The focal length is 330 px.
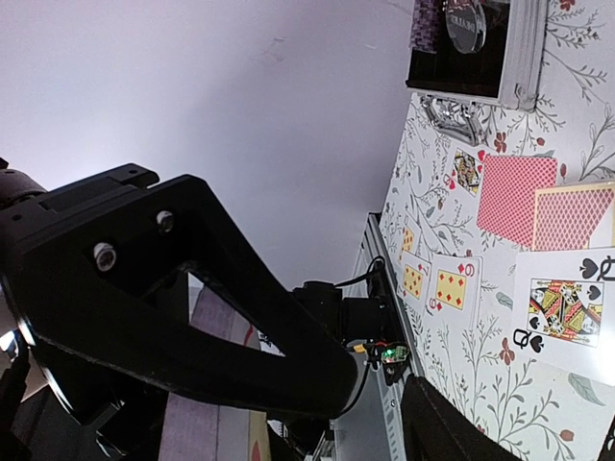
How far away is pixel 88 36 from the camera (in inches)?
15.21

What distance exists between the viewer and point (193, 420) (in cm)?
6.5

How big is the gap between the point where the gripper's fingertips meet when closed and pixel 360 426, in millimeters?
527

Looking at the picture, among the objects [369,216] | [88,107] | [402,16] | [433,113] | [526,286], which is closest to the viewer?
[526,286]

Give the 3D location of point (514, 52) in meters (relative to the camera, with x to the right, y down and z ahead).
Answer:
(0.136, -0.117, 0.166)

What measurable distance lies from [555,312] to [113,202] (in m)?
0.203

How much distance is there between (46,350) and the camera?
0.066 metres

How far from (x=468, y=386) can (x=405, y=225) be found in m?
0.243

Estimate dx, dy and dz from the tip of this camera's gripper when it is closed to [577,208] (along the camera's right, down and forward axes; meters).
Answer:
(0.138, -0.063, 0.038)

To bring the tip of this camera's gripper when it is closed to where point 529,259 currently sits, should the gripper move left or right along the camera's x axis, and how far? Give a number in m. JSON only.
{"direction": "right", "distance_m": 0.132}

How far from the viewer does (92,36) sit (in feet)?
1.272

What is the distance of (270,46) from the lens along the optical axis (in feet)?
1.448

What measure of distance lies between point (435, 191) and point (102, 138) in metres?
0.549

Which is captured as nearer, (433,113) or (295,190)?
(433,113)

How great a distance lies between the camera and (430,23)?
0.290 meters

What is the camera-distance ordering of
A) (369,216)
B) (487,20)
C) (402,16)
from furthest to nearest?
(369,216)
(402,16)
(487,20)

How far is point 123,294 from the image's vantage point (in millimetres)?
60

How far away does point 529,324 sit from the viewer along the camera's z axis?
0.521 ft

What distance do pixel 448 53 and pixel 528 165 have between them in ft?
0.545

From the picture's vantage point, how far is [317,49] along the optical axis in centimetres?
44.9

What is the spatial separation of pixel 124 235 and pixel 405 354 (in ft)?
1.222

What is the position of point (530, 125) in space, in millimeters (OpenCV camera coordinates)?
(159, -74, 191)

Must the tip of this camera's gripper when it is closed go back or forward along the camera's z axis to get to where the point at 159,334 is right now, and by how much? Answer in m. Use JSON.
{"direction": "back", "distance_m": 0.036}

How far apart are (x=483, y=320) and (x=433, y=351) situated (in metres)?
0.096

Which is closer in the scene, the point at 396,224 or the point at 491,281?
the point at 491,281

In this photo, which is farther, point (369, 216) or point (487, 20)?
point (369, 216)

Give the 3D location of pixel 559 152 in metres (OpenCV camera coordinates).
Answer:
(0.160, -0.049, 0.163)
